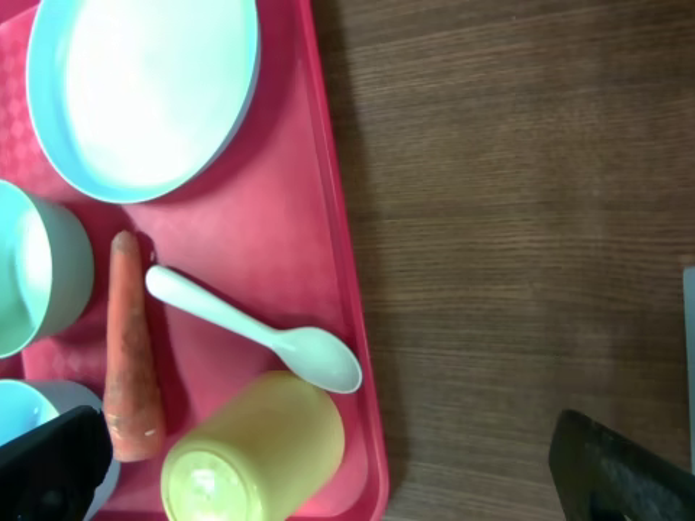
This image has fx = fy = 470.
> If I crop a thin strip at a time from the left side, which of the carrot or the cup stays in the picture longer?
the carrot
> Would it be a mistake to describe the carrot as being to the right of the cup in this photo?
no
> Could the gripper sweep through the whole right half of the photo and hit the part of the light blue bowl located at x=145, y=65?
no
